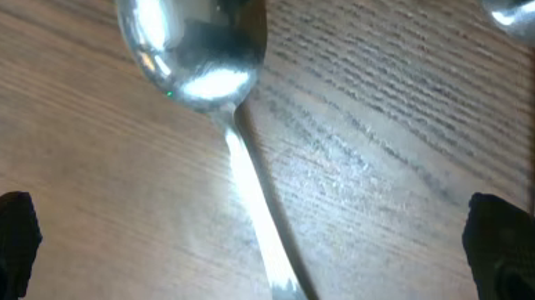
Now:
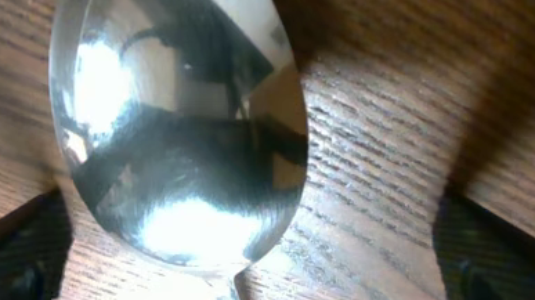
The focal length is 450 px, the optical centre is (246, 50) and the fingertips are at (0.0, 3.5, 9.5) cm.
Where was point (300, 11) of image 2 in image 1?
out of view
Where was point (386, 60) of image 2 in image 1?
out of view
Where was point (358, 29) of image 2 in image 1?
out of view
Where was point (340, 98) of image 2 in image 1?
out of view
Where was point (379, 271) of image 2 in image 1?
[350, 133]
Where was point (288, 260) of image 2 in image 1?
[283, 126]
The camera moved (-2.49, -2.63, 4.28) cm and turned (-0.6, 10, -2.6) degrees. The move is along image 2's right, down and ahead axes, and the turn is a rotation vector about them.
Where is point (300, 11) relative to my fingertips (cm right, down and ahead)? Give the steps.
Match in image 1: out of view, so can't triangulate
Depth by eye ≈ 7.5 cm
Right of the camera = (x − centre x) × depth ÷ focal length = (300 − 246) × 7.5 ÷ 450 = 0.9 cm
Down from the camera = (y − centre y) × depth ÷ focal length = (11 − 50) × 7.5 ÷ 450 = -0.7 cm
From the fingertips = (right, down, depth) − fingertips = (0.9, -0.7, 7.5) − (0.0, 3.5, 9.5) = (0.9, -4.2, -2.0) cm
Between the fingers? no
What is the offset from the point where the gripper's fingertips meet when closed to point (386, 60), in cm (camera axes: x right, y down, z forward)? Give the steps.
Match in image 1: out of view, so can't triangulate
Depth by eye ≈ 8.0 cm
Right of the camera = (x − centre x) × depth ÷ focal length = (386 − 246) × 8.0 ÷ 450 = 2.5 cm
Down from the camera = (y − centre y) × depth ÷ focal length = (60 − 50) × 8.0 ÷ 450 = 0.2 cm
From the fingertips = (right, down, depth) − fingertips = (2.5, 0.2, 8.0) − (0.0, 3.5, 9.5) = (2.5, -3.3, -1.5) cm
Between the fingers? no
